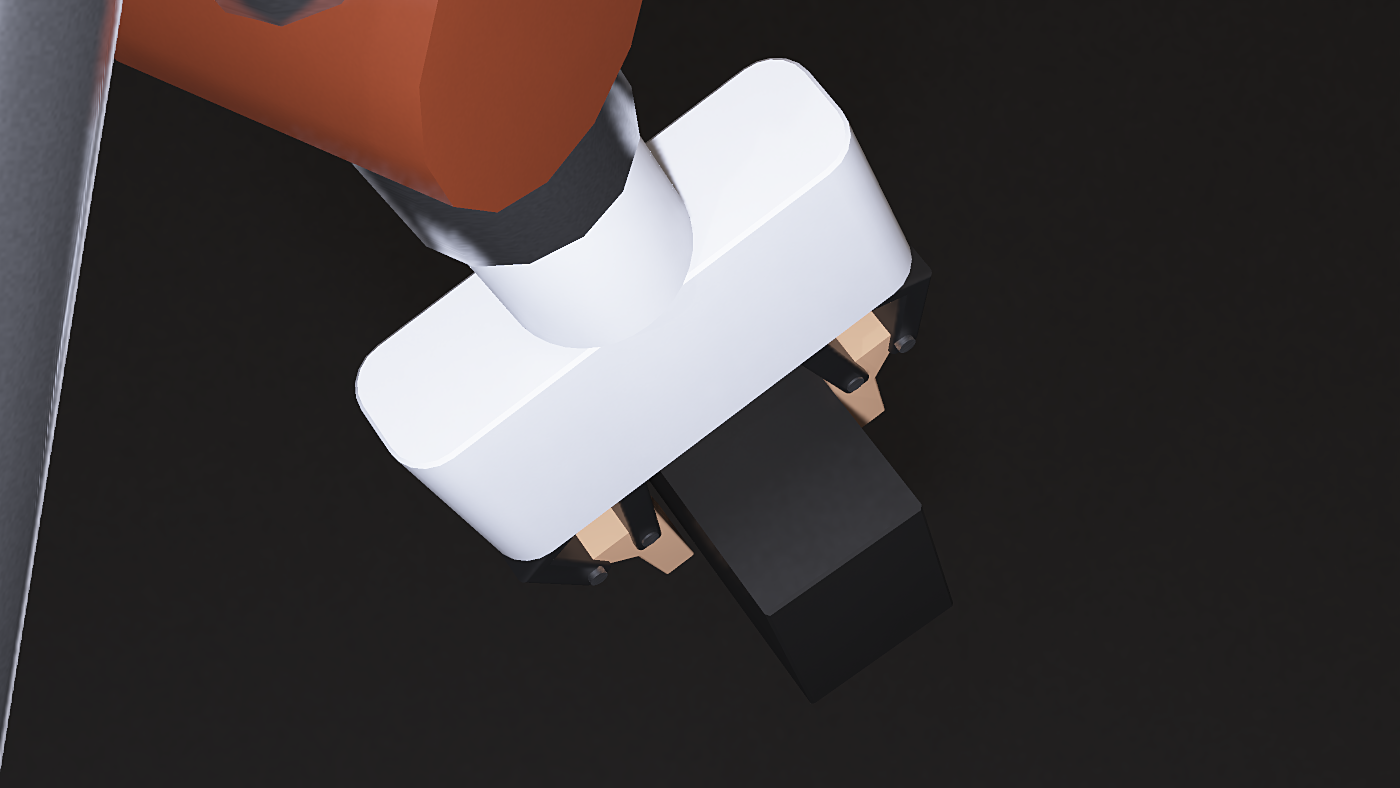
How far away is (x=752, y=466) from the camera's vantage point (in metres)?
0.605

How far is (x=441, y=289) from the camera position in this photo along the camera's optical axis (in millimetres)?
1300

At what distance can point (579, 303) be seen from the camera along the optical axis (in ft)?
1.621

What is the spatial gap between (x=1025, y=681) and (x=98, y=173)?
0.567 m

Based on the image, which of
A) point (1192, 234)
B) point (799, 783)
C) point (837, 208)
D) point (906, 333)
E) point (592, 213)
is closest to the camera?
point (592, 213)

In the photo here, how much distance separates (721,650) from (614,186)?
2.088 ft

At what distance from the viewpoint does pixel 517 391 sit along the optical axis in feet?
1.699

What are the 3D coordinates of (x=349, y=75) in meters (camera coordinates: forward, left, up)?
(0.386, 0.052, 0.047)

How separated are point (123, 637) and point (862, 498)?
20.50 inches

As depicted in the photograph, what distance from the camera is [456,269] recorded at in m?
1.318

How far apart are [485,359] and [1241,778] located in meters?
0.621

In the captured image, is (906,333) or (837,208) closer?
(837,208)

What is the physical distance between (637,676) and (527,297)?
1.921ft

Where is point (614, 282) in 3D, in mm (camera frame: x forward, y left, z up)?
(492, 16, 21)

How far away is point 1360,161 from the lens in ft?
5.178

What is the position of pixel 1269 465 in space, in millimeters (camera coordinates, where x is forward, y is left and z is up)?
(1268, -277, -35)

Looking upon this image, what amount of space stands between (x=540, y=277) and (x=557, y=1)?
8.8 centimetres

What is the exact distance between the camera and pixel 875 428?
1247 mm

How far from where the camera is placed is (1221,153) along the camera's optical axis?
1.560m

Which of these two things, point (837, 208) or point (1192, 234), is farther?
point (1192, 234)

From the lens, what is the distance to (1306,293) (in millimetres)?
1424

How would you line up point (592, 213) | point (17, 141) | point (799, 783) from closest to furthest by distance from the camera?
point (17, 141)
point (592, 213)
point (799, 783)

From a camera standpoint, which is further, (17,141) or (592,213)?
(592,213)
